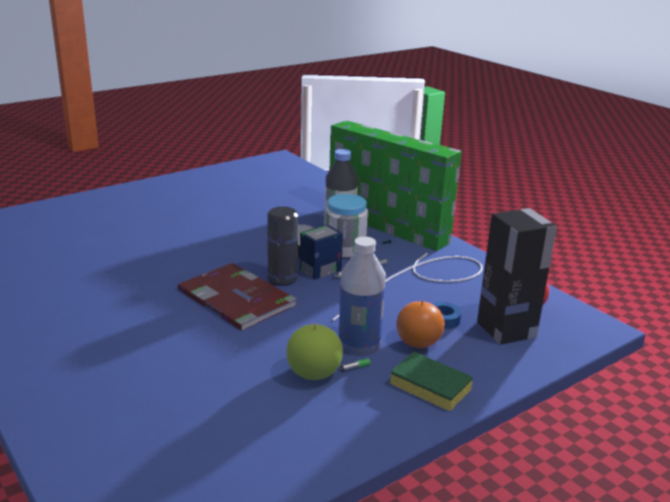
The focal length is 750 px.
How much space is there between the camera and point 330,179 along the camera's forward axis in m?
1.456

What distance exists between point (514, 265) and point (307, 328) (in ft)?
1.055

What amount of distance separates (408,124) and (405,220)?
1208 millimetres

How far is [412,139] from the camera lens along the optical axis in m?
1.464

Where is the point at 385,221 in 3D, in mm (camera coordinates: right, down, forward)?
(103, -59, 1524)

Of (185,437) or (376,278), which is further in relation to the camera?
(376,278)

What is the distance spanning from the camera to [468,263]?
1427 mm

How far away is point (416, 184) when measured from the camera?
1442 millimetres

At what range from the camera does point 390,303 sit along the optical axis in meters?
1.284

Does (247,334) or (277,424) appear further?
(247,334)

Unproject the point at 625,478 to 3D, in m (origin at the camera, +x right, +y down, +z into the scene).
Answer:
(0.801, 0.628, 2.084)

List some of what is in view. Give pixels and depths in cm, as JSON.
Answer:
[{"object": "sponge", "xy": [431, 381], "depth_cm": 104.9}, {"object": "book", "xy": [237, 296], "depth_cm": 126.3}, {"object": "bottle", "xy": [361, 301], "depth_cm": 109.6}, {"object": "box", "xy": [402, 181], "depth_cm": 146.2}]

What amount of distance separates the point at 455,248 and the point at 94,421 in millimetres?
779

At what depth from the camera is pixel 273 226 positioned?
1.273 meters

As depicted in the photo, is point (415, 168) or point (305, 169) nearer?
point (415, 168)

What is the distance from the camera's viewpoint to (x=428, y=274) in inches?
54.42

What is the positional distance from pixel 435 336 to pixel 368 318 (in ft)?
0.360

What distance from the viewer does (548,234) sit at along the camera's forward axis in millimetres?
1115
